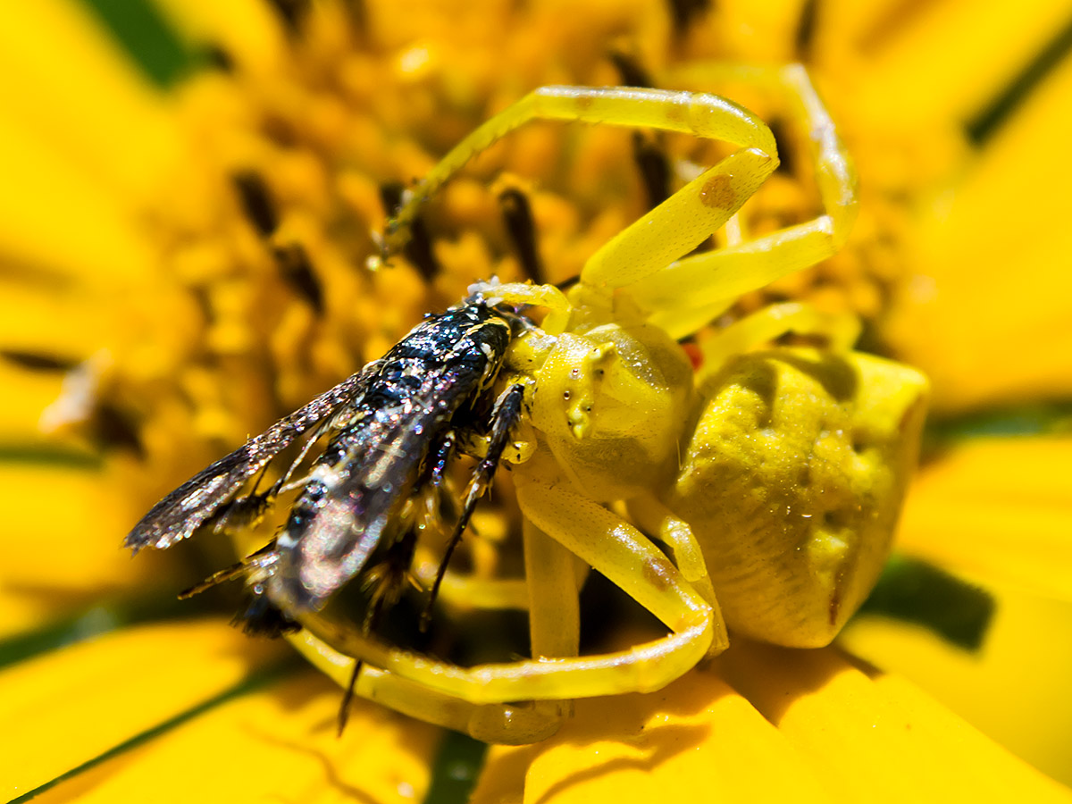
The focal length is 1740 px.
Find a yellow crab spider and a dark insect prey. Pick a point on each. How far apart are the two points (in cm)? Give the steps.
Yellow crab spider: pixel (674, 436), depth ~ 3.7 cm
Dark insect prey: pixel (355, 466), depth ~ 3.2 cm
Difference across the image ~ 0.6 cm
Depth difference = 3.7 - 3.2 = 0.5 cm
Distance = sqrt(difference across the image**2 + depth difference**2) = sqrt(0.6**2 + 0.5**2) = 0.8 cm
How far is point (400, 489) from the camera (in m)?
0.032
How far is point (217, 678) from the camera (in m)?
0.043
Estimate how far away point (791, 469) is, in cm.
3.6
